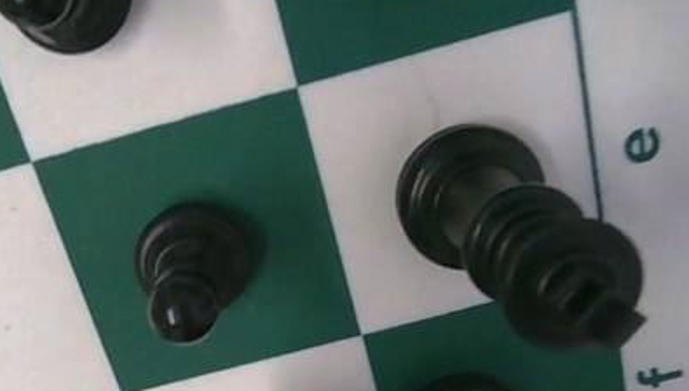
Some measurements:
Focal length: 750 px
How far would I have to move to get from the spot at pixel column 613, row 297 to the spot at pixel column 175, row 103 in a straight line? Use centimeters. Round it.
The distance is about 6 cm.

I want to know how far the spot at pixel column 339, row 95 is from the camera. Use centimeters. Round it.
The camera is 10 cm from the spot at pixel column 339, row 95.

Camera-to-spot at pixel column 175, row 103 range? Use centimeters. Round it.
The depth is 10 cm.

